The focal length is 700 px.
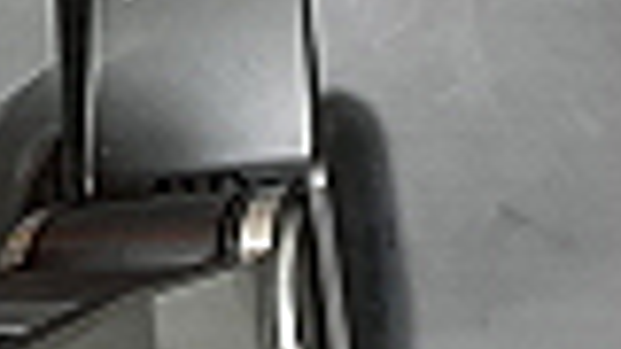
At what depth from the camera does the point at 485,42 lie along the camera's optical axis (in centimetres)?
40.7

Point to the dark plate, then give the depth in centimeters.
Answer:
(547,120), 39.8 centimeters

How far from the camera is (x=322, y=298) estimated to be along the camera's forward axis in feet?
1.193

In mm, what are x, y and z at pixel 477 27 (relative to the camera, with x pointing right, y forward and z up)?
(93, 408, 84)

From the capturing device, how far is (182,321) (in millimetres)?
277

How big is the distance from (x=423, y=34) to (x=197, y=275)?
20.5 cm

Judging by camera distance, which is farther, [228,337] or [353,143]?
[353,143]

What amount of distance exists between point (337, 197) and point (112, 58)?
0.718 ft

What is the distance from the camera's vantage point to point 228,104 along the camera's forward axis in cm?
47.9

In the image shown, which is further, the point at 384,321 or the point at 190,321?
the point at 384,321

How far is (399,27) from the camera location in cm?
41.9

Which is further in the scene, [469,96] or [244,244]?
[469,96]

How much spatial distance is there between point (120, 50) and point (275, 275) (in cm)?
25.9

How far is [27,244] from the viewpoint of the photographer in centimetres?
35.0

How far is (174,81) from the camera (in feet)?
1.624

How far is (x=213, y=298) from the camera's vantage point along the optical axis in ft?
0.967

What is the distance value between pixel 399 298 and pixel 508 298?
55 mm

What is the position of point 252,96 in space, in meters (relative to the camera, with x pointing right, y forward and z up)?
(-0.040, 0.474, 0.053)
